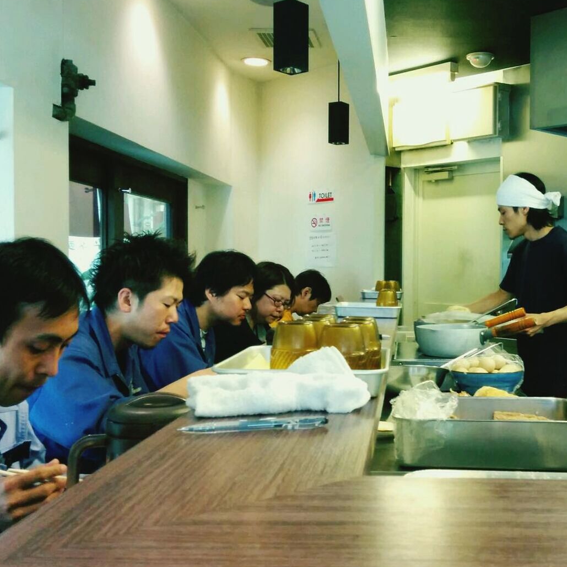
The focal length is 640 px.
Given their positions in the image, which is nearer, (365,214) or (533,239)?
(533,239)

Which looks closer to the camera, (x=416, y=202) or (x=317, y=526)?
(x=317, y=526)

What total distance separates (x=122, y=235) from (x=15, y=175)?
1443 mm

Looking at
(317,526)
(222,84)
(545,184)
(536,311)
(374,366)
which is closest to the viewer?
(317,526)

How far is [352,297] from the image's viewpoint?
227 inches

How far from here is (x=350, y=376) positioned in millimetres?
1097

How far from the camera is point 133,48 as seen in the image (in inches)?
141

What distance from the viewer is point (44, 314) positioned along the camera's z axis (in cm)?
120

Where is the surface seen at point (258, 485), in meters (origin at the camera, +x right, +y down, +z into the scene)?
(-0.03, 0.22, 0.71)

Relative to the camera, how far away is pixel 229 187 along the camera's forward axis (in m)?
5.56

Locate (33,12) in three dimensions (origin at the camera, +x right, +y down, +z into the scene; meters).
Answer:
(-1.02, -1.10, 2.62)

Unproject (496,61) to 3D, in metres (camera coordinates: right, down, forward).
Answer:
(1.49, -1.55, 4.45)

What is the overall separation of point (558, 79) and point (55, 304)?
11.2 ft

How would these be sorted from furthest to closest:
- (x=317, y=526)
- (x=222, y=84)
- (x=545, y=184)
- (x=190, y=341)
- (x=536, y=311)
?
(x=222, y=84) → (x=545, y=184) → (x=536, y=311) → (x=190, y=341) → (x=317, y=526)

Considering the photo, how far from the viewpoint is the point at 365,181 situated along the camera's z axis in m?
5.55

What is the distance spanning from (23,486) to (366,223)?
471cm

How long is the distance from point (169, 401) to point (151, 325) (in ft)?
2.80

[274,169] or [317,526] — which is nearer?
[317,526]

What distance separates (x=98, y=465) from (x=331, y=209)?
15.0ft

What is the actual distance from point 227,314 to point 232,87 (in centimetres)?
349

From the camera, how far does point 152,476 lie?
2.44 feet

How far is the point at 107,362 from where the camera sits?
1785 millimetres

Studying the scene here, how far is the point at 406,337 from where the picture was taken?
9.80 feet
